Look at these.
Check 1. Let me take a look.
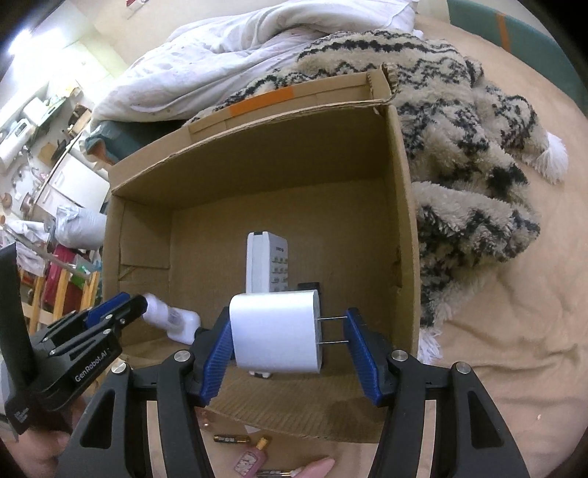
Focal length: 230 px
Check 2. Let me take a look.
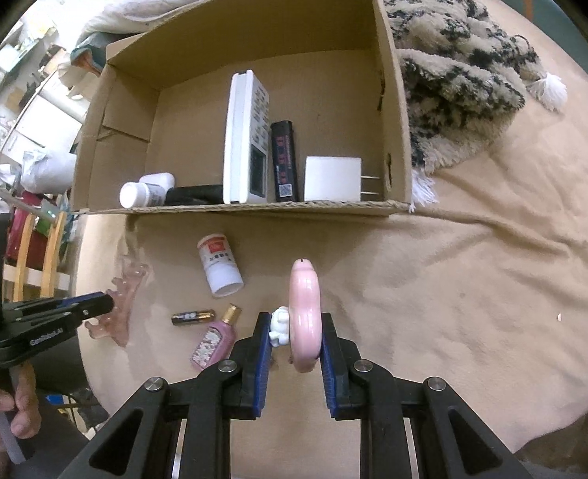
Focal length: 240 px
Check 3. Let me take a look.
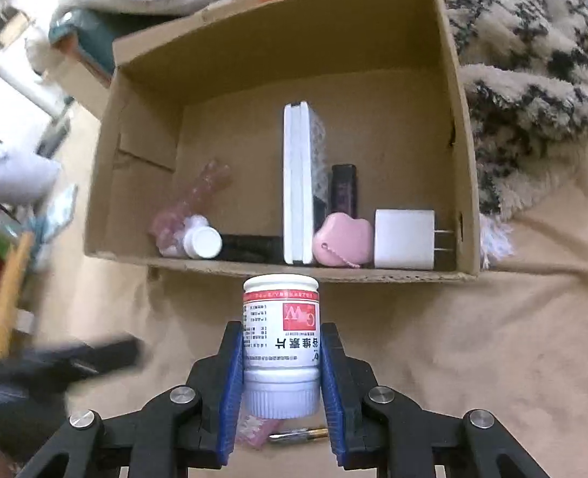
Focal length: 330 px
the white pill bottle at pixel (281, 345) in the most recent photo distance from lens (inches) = 4.0
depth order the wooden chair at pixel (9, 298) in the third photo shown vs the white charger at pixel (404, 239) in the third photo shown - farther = wooden chair
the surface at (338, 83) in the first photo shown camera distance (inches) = 8.8
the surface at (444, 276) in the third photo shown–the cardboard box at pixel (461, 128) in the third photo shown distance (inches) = 3.1
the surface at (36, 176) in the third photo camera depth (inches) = 59.6
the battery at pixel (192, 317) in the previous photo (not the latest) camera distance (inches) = 7.5
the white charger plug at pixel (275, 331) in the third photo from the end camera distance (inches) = 3.9
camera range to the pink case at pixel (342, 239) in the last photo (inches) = 9.0
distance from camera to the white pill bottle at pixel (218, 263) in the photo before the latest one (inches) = 7.2
